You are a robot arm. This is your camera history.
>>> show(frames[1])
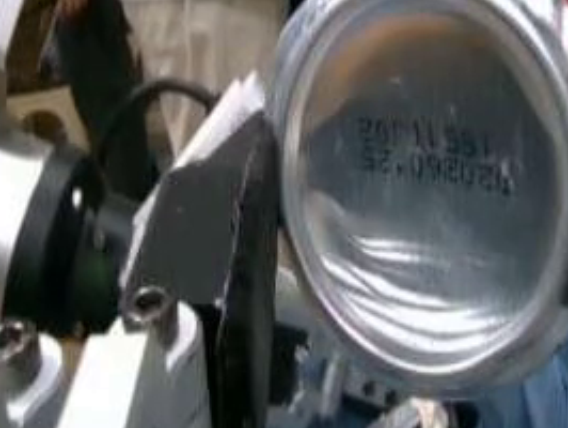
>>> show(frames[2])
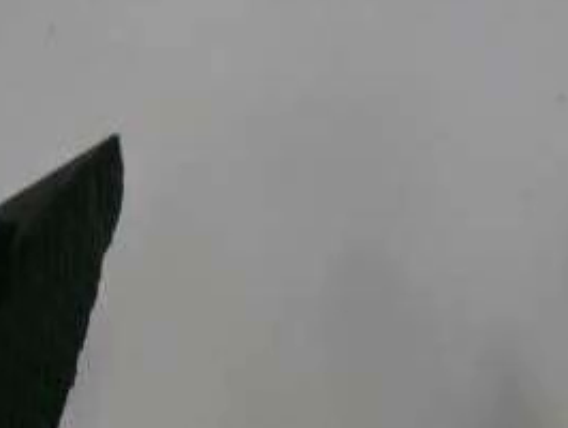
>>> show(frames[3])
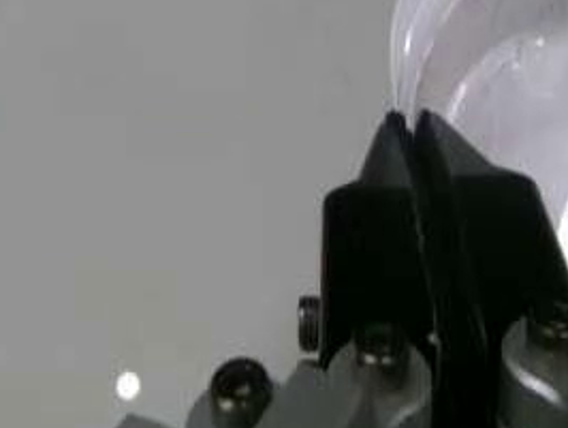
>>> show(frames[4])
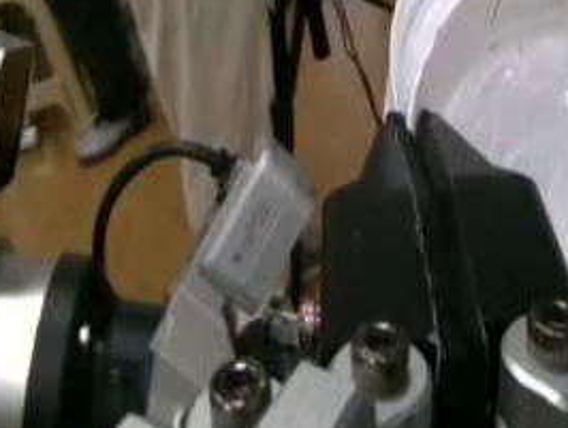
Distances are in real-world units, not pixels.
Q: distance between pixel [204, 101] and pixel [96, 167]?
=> about 115.8cm
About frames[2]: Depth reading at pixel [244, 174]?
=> about 20.5cm
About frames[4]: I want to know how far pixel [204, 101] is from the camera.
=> about 111.6cm
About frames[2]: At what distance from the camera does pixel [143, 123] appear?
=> about 21.8cm
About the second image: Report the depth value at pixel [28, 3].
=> about 25.2cm
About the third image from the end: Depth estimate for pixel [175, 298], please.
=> about 18.7cm
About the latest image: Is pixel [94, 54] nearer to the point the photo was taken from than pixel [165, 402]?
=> no
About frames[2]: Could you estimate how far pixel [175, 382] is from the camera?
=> about 17.5cm
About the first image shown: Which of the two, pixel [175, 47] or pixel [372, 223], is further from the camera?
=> pixel [175, 47]
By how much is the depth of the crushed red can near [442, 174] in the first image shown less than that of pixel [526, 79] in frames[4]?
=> 5.7cm
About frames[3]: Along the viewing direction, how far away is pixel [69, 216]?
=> about 31.0cm
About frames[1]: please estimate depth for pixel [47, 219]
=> about 29.5cm
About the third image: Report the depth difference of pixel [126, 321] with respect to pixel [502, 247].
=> about 16.9cm
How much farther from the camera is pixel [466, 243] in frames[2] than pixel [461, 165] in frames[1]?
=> 6.7cm
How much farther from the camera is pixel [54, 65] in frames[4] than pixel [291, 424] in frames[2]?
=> 205.1cm
